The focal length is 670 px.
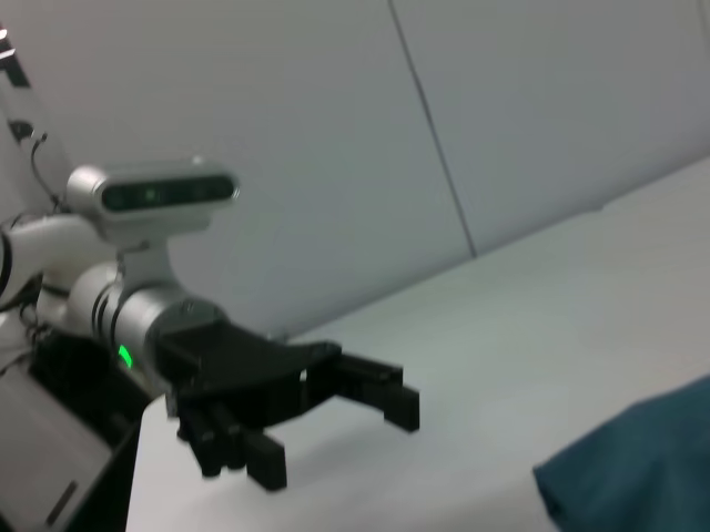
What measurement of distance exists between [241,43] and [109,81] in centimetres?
14.6

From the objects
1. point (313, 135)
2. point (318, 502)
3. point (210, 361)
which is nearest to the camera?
point (210, 361)

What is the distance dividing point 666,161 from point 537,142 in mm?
185

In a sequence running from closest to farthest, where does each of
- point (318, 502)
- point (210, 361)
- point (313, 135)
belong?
1. point (210, 361)
2. point (318, 502)
3. point (313, 135)

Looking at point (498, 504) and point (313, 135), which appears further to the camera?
point (313, 135)

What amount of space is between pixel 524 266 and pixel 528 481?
1.236ft

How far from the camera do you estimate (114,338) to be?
16.76 inches

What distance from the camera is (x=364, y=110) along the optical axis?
790 millimetres

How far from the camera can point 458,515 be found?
0.400 m

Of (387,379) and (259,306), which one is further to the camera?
(259,306)

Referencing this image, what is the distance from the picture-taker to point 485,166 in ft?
2.755

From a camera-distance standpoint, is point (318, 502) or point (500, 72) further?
point (500, 72)

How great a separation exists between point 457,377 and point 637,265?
0.725 feet

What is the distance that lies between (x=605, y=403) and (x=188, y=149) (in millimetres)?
520

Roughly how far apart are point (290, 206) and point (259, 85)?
14.1 centimetres

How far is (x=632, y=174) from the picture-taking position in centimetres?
88.3

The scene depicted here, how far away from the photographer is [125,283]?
1.407 ft

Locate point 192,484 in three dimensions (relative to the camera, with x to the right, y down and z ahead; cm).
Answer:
(-13.9, 17.9, 55.9)

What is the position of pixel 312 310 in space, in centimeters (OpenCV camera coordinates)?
(-6.1, 5.3, 83.4)

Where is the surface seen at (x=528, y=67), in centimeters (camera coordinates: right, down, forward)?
(20.2, -24.4, 81.8)

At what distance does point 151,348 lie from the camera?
0.405m

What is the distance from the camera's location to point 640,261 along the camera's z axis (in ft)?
2.135

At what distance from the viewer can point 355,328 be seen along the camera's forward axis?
759mm
